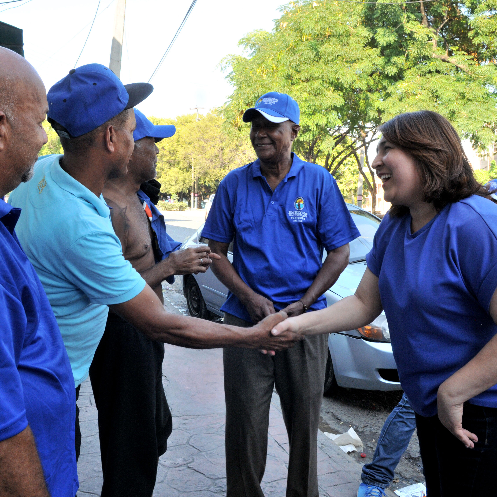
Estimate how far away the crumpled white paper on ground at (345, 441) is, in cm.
414.1
